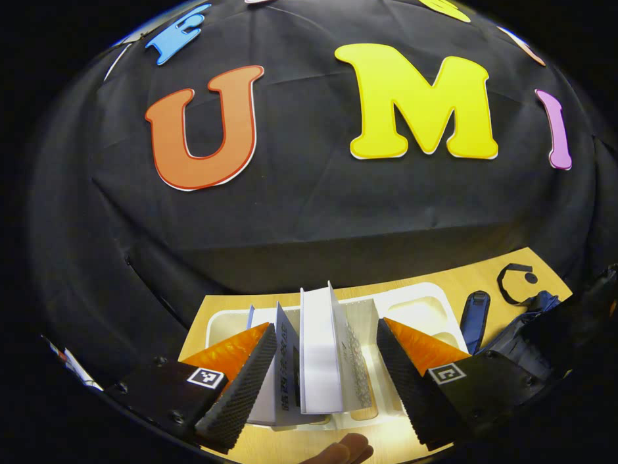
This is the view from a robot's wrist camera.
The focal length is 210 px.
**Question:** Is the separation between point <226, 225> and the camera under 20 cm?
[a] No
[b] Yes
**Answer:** [a]

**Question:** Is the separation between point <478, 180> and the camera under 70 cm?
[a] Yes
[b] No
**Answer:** [a]

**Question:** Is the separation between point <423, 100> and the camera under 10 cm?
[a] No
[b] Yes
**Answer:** [a]

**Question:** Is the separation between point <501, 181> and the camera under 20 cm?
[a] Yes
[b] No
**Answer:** [b]

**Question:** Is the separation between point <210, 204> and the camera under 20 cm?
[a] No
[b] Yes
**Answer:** [a]

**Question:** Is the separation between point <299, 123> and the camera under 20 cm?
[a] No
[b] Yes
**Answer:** [a]

